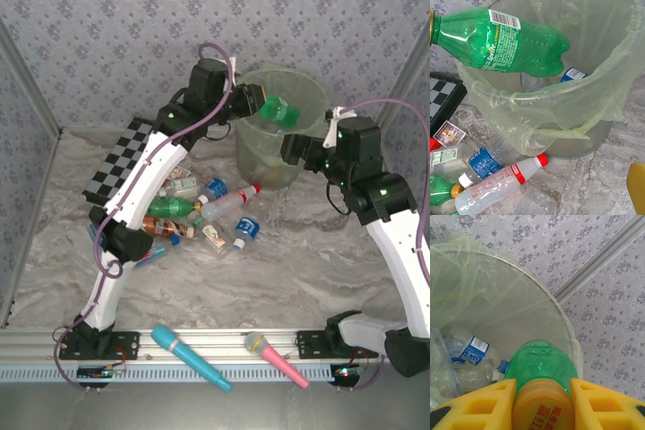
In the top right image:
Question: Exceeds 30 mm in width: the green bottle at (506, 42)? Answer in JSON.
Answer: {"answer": true}

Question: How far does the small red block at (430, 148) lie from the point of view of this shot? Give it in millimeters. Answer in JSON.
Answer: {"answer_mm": 548}

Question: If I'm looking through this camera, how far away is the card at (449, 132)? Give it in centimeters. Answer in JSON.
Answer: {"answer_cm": 57.4}

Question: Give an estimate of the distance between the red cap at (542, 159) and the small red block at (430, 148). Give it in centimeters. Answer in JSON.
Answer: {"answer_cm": 30.5}

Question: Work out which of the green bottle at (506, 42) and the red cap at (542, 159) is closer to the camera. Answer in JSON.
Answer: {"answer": "green bottle"}

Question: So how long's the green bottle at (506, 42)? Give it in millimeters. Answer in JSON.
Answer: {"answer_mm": 136}

